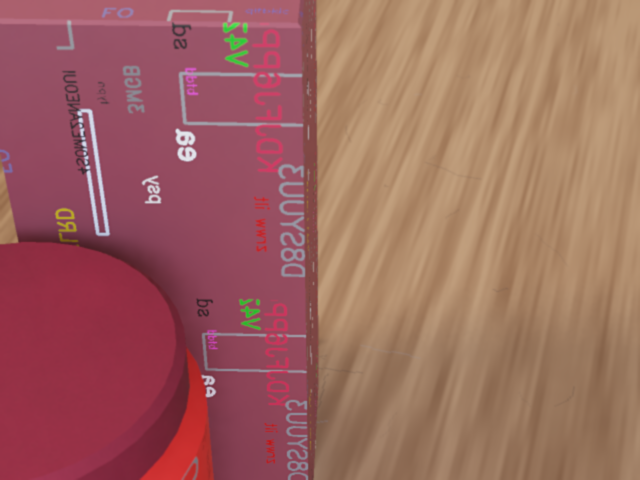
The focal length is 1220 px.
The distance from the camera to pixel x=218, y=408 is 33.1 cm.
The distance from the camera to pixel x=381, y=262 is 48.7 cm.
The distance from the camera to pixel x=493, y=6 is 65.3 cm.
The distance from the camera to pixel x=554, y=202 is 51.7 cm.
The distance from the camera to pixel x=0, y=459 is 23.2 cm.
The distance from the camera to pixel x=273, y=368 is 32.0 cm.
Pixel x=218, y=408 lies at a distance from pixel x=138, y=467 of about 8.8 cm.
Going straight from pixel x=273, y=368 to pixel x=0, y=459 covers 10.1 cm.
